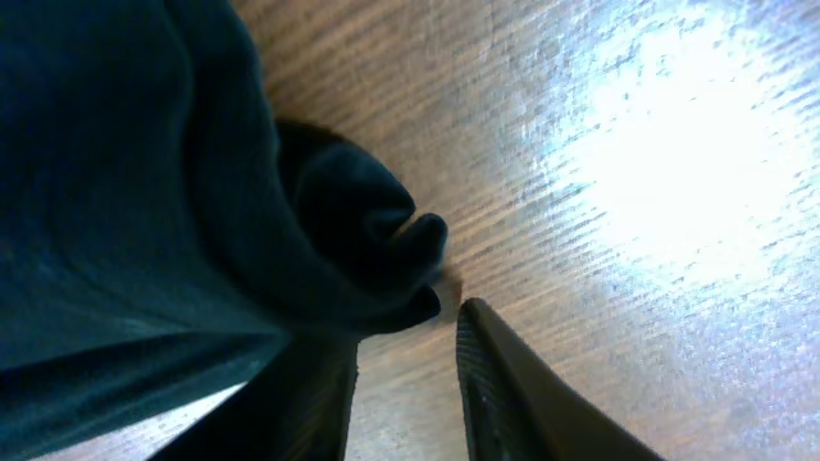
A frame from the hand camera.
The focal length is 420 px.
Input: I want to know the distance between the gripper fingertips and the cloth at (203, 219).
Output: About 2.2 inches.
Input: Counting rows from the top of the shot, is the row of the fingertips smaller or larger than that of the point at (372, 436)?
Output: Smaller.
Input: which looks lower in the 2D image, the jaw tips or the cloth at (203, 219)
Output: The jaw tips.
